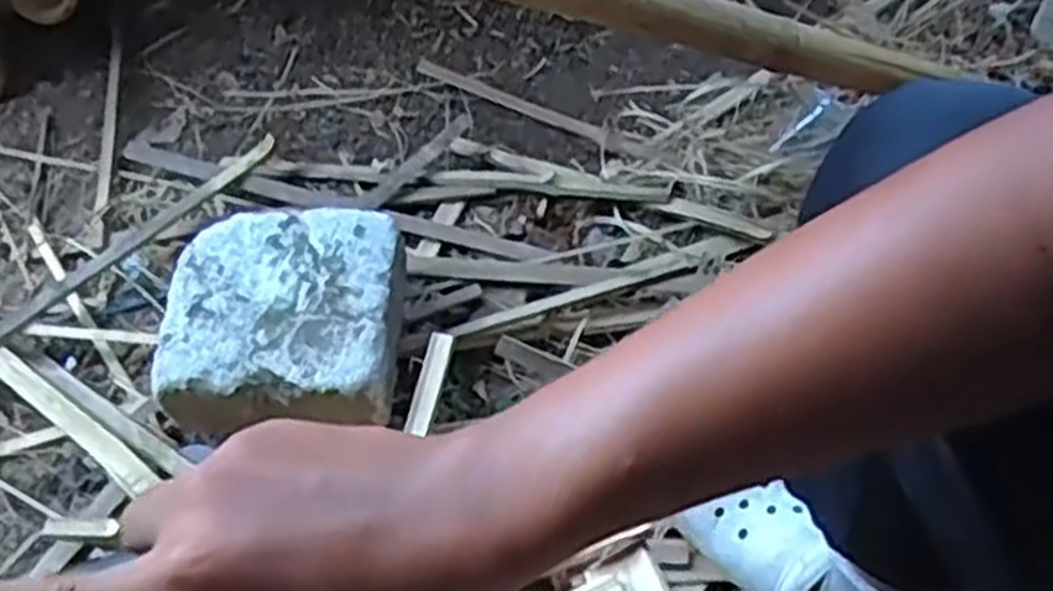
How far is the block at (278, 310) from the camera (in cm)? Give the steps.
Opposite edges: (161, 321), (403, 319)
True size ≈ 22.0 cm
Size in pixels = √((403 − 161)² + (321 − 319)²) = 242 px
Focal length ≈ 1000 px
Distance = focal length × true size ÷ size in pixels = 1000 × 22.0 ÷ 242 = 90.9 cm
